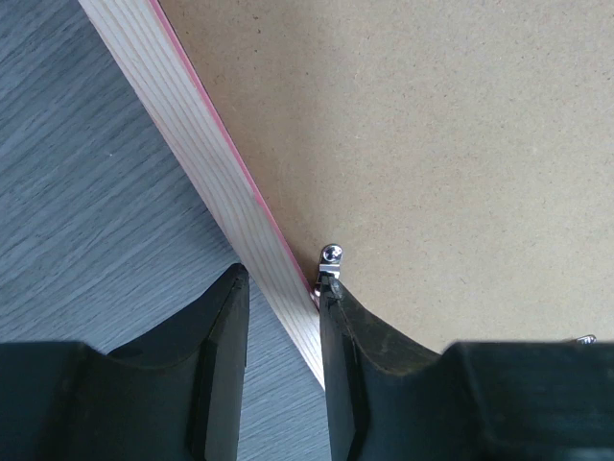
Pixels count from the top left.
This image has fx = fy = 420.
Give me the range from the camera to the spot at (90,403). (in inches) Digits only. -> 1.4
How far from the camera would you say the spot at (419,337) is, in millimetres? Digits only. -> 183
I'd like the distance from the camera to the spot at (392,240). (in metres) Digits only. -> 0.150
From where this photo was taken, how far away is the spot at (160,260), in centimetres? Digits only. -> 15.2
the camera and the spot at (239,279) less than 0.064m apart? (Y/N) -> N
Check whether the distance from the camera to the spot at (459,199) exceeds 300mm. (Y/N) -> N
